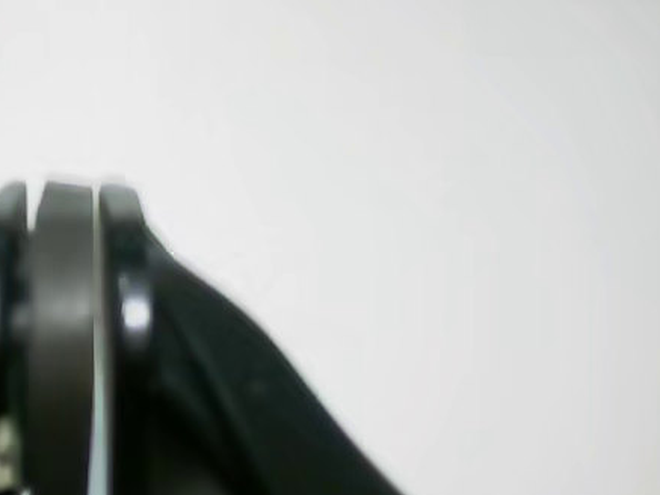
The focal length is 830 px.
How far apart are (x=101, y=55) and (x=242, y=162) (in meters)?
0.058

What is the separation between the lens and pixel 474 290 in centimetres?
24.5

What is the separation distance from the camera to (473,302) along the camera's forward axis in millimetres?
243

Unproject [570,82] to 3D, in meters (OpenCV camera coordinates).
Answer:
(0.068, -0.049, 0.286)

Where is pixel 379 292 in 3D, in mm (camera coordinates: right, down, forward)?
(12, 12, 239)

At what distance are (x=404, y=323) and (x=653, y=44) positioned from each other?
0.128 metres

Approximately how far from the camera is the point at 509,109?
0.277 m

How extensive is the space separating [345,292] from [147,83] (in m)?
0.089

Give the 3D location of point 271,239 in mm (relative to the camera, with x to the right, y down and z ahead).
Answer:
(-17, -2, 240)

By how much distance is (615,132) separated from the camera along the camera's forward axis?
0.280m

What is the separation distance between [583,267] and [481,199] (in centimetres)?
3.2

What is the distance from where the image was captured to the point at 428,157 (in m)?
0.263

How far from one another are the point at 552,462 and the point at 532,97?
4.43 inches

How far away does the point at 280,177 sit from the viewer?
24.9 centimetres

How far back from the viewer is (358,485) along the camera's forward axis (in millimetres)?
72

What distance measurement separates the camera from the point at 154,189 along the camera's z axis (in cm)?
23.9

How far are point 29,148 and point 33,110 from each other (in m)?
0.014

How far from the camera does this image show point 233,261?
233 millimetres
